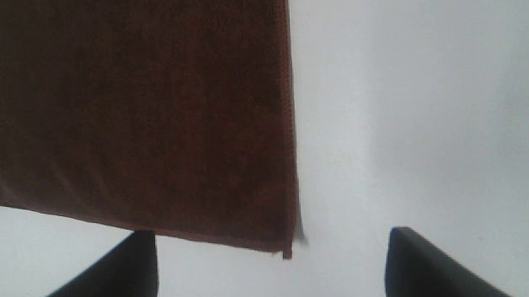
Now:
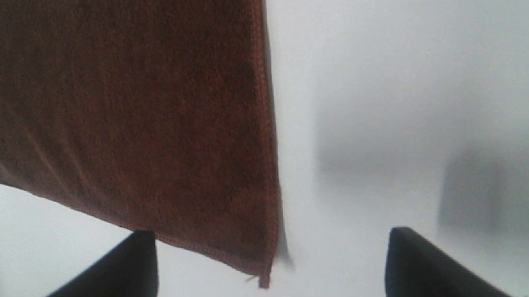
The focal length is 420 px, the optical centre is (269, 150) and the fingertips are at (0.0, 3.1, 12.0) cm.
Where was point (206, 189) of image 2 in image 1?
[232, 187]
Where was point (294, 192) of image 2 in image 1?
[310, 182]
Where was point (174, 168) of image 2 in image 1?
[202, 173]
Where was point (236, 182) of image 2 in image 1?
[260, 178]
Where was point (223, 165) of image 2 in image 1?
[249, 165]
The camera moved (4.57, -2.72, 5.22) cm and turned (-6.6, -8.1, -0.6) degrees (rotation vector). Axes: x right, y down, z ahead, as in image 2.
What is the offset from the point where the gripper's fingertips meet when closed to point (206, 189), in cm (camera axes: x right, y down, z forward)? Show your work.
Match in image 1: (232, 187)
Lens distortion: small
With the camera's turn undone = (232, 187) rotated by (6.6, 8.1, 0.6) degrees = (291, 138)
Parallax in x = 291 - 206 = 85 px
Pixels from centre = 291 - 269 = 22 px
Depth = (focal length · move right - pixels from centre · move ahead) / parallax = (420 · 4.57 - 22 · 5.22) / 85 = (1919.4 - 114.84) / 85 = 1804.56 / 85 = 21.2 cm
Right of the camera = (x - centre x) · depth / focal length = (206 - 269) · 21.2 / 420 = -3.2 cm
Down from the camera = (y - centre y) · depth / focal length = (189 - 150) · 21.2 / 420 = 2.0 cm
From the fingertips = (right, down, depth) - fingertips = (-3.2, 2.0, 21.2) - (0.0, 3.1, 12.0) = (-3.2, -1.1, 9.2) cm
Is that point where the fingertips would close? no
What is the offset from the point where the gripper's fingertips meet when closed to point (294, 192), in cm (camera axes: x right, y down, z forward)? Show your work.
Match in image 1: (310, 182)
Lens distortion: small
With the camera's turn undone = (310, 182) rotated by (6.6, 8.1, 0.6) degrees = (371, 134)
Parallax in x = 371 - 294 = 77 px
Pixels from centre = 371 - 269 = 102 px
Depth = (focal length · move right - pixels from centre · move ahead) / parallax = (420 · 4.57 - 102 · 5.22) / 77 = (1919.4 - 532.44) / 77 = 1386.96 / 77 = 18.0 cm
Right of the camera = (x - centre x) · depth / focal length = (294 - 269) · 18.0 / 420 = 1.1 cm
Down from the camera = (y - centre y) · depth / focal length = (192 - 150) · 18.0 / 420 = 1.8 cm
From the fingertips = (right, down, depth) - fingertips = (1.1, 1.8, 18.0) - (0.0, 3.1, 12.0) = (1.1, -1.3, 6.0) cm
Is that point where the fingertips would close? no
